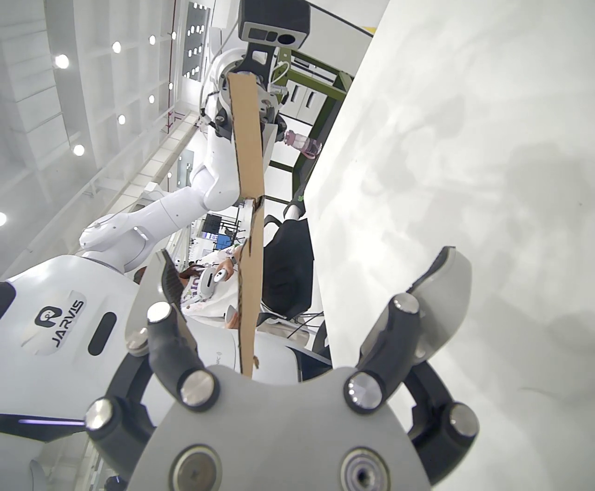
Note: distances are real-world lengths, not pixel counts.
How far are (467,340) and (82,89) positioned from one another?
598.8 centimetres

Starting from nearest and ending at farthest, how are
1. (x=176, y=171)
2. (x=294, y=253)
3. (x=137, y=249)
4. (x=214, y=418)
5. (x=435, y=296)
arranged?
1. (x=214, y=418)
2. (x=435, y=296)
3. (x=137, y=249)
4. (x=294, y=253)
5. (x=176, y=171)

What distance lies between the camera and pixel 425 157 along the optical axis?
0.287 m

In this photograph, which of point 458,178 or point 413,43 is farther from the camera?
point 413,43

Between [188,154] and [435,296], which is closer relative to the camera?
[435,296]

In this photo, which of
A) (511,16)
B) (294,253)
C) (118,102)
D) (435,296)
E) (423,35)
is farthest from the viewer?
(118,102)

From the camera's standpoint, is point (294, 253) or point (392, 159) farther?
point (294, 253)

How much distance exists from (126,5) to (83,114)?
2359mm

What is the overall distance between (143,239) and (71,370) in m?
0.320

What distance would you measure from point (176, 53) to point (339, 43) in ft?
21.366

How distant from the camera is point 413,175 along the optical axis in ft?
1.002

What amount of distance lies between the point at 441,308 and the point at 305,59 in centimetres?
115.6

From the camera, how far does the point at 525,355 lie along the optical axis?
151mm

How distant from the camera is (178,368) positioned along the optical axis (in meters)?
0.062

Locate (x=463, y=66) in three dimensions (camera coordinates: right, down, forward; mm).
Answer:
(205, -201, 248)

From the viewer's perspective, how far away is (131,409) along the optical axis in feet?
0.200

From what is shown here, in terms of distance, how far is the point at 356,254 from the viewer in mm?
410

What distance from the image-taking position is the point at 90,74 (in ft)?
12.211

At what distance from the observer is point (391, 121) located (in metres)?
0.368

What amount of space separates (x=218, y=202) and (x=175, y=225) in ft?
0.426

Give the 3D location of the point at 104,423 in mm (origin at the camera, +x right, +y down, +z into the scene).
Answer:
(-52, 52, 53)

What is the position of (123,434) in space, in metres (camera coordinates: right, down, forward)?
(-0.046, 0.055, 0.052)

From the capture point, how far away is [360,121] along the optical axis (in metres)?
0.472
